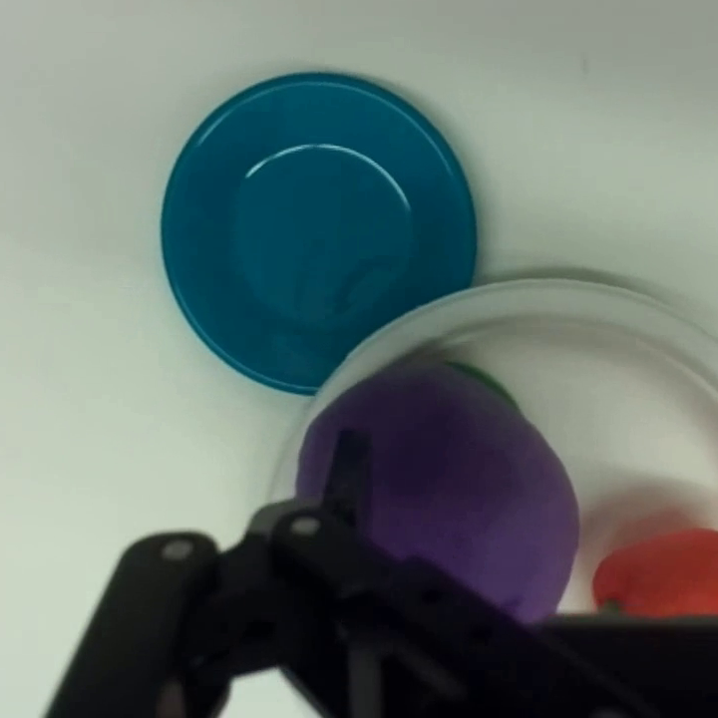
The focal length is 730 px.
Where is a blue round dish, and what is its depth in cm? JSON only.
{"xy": [321, 229], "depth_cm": 23.4}
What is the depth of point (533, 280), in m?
0.235
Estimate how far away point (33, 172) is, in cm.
24.0
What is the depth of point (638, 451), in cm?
23.9
